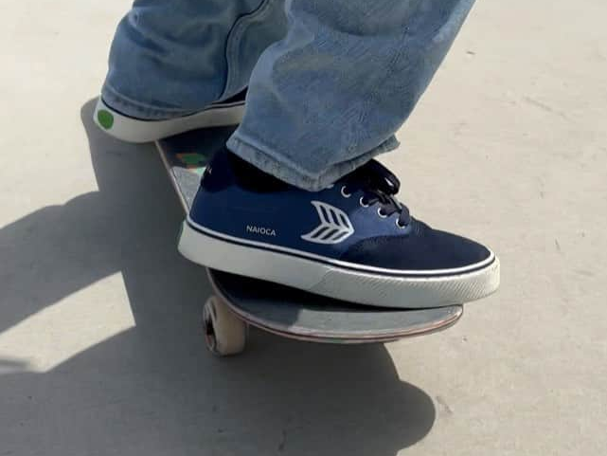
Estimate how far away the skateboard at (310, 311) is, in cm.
96.2
